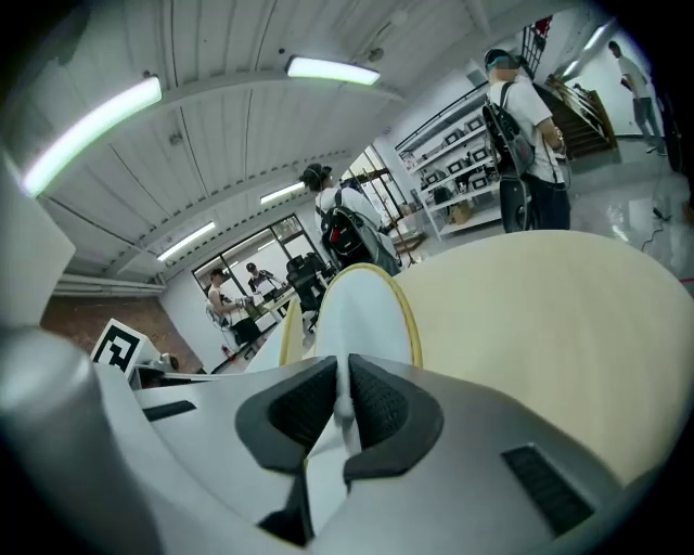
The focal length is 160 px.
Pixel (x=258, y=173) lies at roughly two hundred fifty-eight centimetres from the camera.
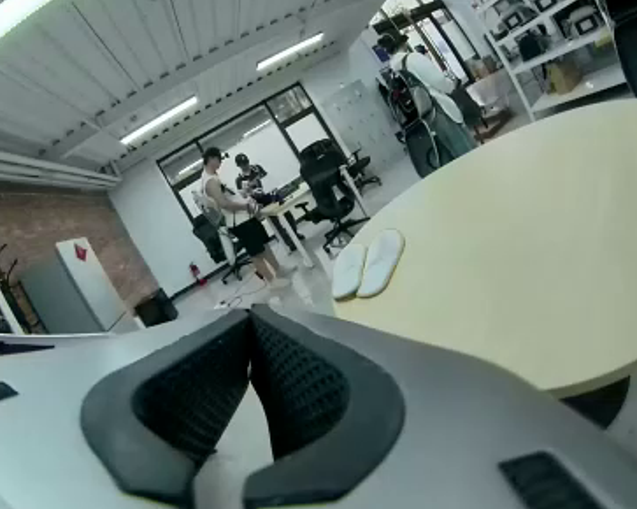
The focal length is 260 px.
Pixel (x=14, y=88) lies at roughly ninety-seven centimetres from the camera.
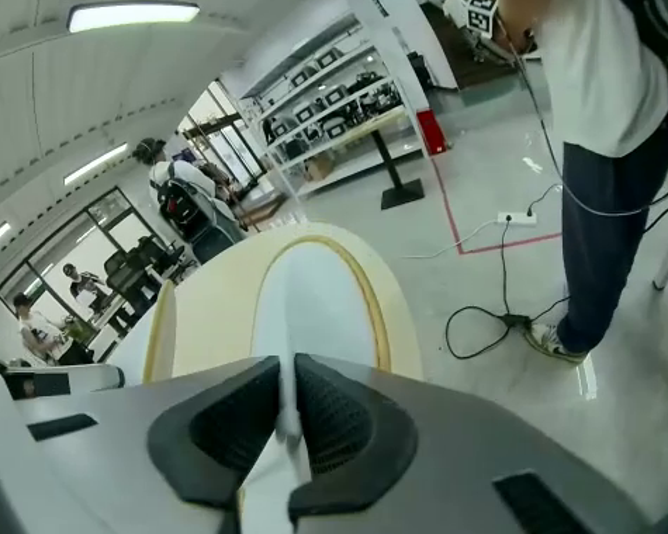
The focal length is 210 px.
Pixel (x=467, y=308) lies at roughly ninety-eight centimetres from the camera.
